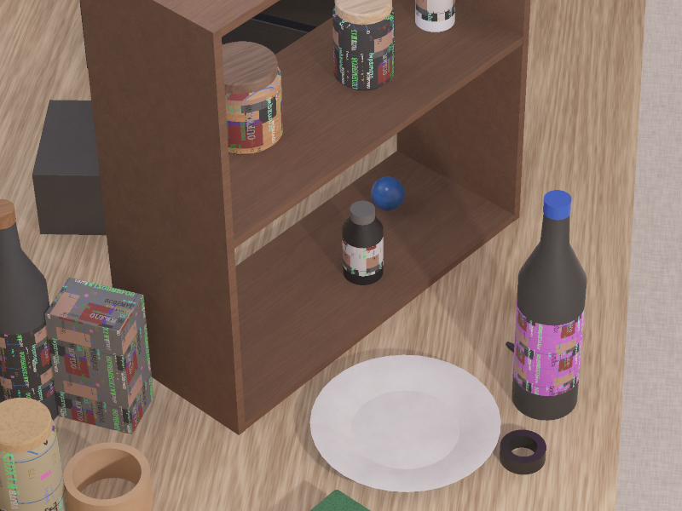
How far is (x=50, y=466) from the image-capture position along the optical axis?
236.8 cm

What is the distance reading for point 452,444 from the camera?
8.246 ft

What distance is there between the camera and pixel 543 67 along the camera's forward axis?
120.11 inches

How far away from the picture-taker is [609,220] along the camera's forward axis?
2808 millimetres

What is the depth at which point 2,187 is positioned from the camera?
2.873 m

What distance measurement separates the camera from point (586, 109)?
298.0 centimetres

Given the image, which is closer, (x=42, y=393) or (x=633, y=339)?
(x=42, y=393)

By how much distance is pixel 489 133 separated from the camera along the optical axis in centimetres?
275.2

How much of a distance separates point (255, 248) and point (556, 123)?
0.464 metres

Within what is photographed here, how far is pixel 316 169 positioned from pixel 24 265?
336 mm

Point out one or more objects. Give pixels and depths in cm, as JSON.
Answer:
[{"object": "bottle", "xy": [549, 318], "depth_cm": 244.0}]

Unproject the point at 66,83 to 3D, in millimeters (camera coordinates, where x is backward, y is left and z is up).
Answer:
(-3040, 376, 237)

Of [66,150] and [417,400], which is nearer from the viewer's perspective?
[417,400]

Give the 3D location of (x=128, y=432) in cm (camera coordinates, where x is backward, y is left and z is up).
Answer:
(-253.6, 24.3, -20.2)

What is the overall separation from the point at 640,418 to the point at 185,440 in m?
1.208

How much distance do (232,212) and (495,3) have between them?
457 millimetres

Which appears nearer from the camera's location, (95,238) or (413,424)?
(413,424)

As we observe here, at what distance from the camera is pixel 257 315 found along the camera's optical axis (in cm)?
266.9
